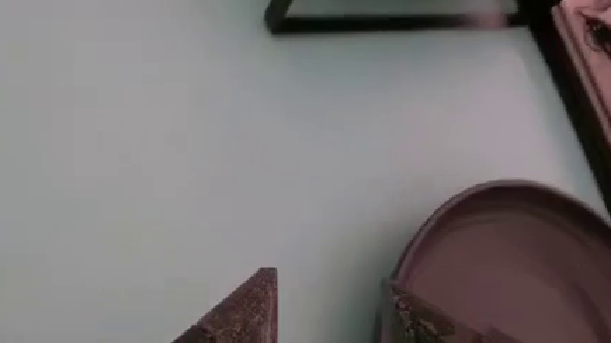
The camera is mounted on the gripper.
[INFO] distant one of the spot at pixel 281,326, the spot at pixel 438,250: spot at pixel 438,250
[INFO] range to the spot at pixel 77,132 (centimeters): 15.8
[INFO] more remote of the spot at pixel 547,300 and the spot at pixel 10,210: spot at pixel 547,300
[INFO] depth reading for the spot at pixel 313,56 (centimeters): 22.3
[INFO] 3D dist the spot at pixel 77,132 to the spot at pixel 471,85 (centimeters): 21.1
